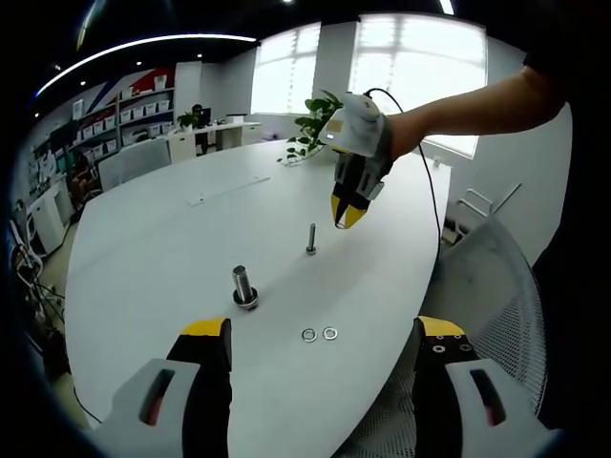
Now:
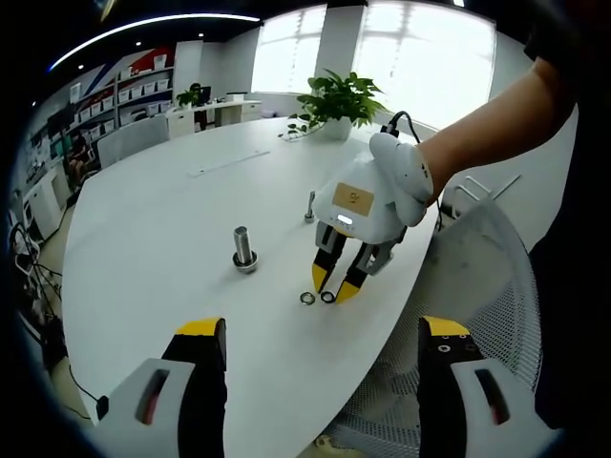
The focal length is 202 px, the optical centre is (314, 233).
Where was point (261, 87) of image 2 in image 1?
[260, 108]
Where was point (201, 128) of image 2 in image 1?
[203, 150]
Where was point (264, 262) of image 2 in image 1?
[266, 298]
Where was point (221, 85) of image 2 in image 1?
[221, 106]
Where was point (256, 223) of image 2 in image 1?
[256, 258]
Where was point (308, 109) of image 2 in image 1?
[307, 131]
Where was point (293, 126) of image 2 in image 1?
[292, 150]
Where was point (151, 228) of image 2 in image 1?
[151, 259]
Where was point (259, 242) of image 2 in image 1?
[260, 279]
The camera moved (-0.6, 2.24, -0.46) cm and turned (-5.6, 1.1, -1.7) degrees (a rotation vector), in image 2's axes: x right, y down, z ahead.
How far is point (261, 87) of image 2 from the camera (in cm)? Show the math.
Match in image 1: (260, 108)
Lens distortion: too large to triangulate
Depth ≈ 324.7 cm
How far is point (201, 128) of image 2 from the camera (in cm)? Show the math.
Match in image 1: (203, 150)
Lens distortion: too large to triangulate
Depth ≈ 231.9 cm
